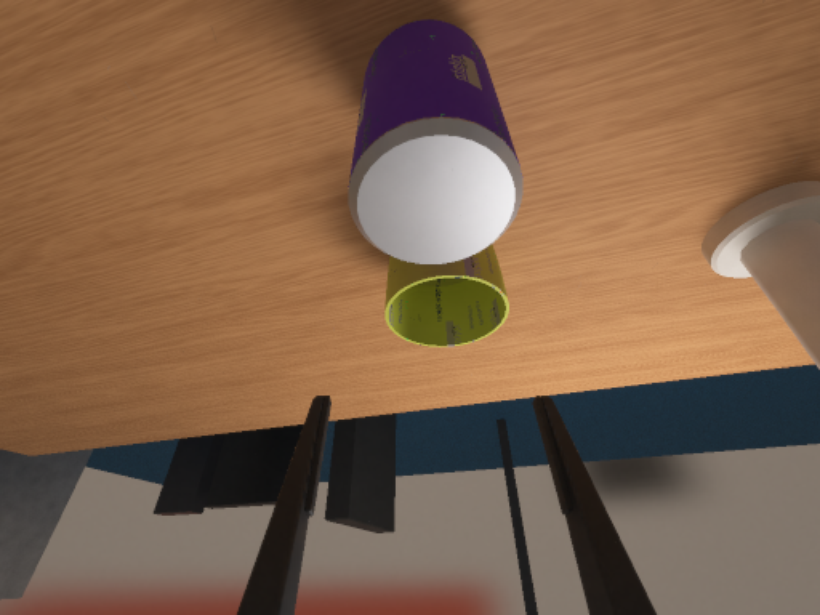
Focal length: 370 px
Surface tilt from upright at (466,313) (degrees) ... 2
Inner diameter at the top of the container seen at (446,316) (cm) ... 9.2
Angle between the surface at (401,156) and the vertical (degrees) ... 90
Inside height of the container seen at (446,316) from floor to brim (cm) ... 6.6
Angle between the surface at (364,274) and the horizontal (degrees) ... 0
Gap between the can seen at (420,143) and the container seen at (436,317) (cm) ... 5.1
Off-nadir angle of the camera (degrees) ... 54
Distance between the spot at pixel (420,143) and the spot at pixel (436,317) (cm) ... 22.2
